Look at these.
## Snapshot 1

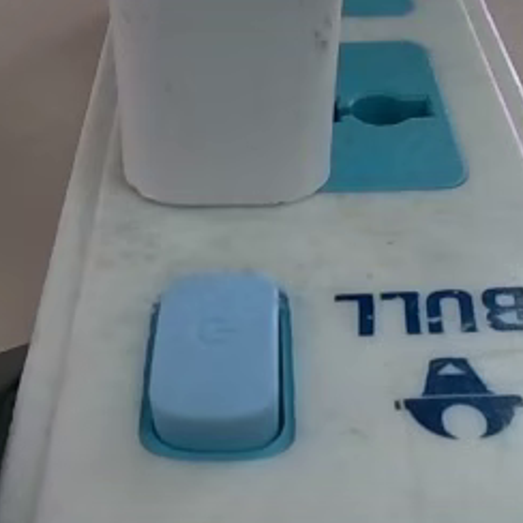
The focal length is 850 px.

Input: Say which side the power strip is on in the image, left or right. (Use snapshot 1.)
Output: right
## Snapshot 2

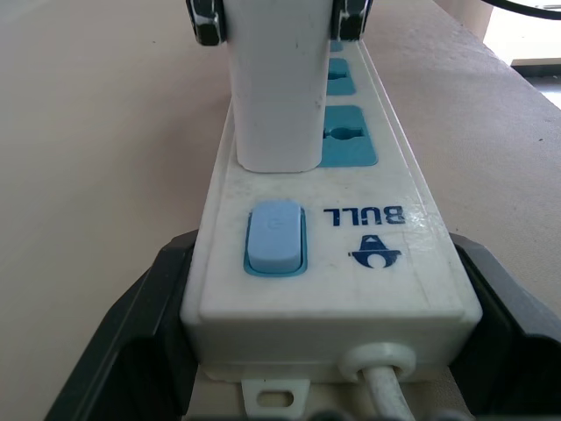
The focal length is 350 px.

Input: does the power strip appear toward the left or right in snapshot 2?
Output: right
